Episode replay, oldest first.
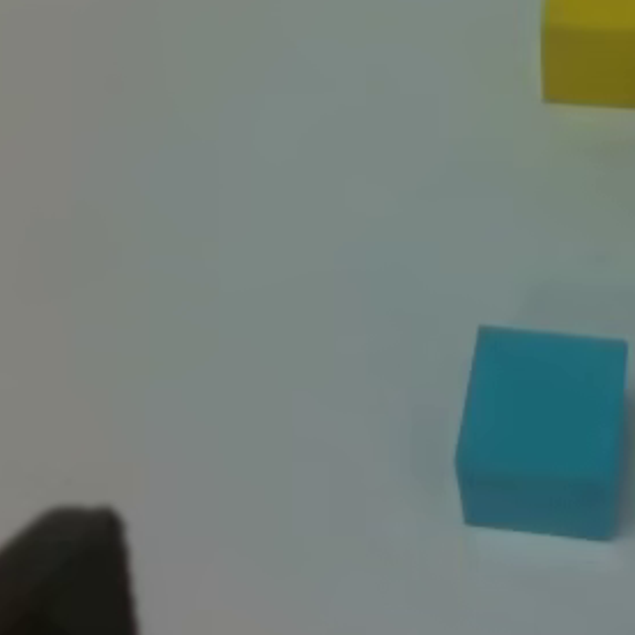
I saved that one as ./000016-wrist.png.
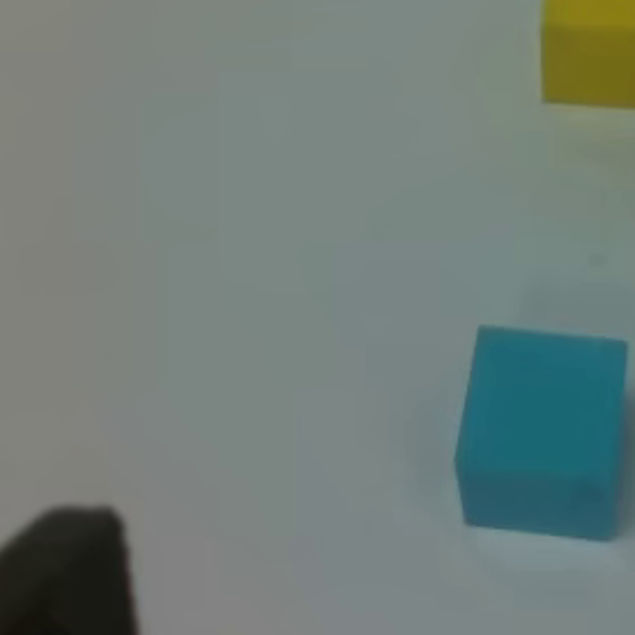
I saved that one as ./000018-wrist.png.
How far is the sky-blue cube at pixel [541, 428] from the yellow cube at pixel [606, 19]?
approx 0.145m
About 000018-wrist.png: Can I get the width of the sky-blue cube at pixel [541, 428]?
The sky-blue cube at pixel [541, 428]: about 0.040m.
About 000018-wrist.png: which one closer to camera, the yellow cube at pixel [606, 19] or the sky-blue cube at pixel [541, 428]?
The sky-blue cube, I think.
